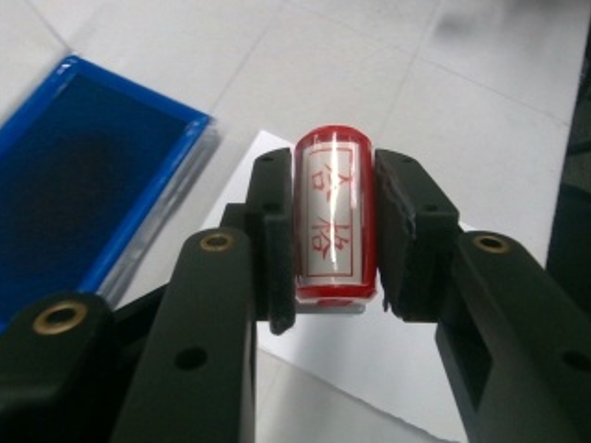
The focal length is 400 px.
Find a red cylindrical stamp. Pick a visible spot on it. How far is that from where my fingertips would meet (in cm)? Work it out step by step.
Where the fingertips would meet: pixel (322, 204), depth ≈ 10.8 cm
Red cylindrical stamp: pixel (333, 152), depth ≈ 10.5 cm
Ahead = object depth - fingertip depth = 10.5 - 10.8 = -0.3 cm
Right of the fingertips ≈ 0.3 cm
Down from the fingertips ≈ -1.4 cm
Total distance = √(ahead² + right² + down²) = √((-0.3)² + 0.3² + (-1.4)²) = 1.5 cm
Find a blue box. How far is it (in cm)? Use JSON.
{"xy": [26, 229], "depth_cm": 17.4}
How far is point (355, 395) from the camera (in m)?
0.178
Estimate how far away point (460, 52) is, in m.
0.264
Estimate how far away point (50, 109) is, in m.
0.197
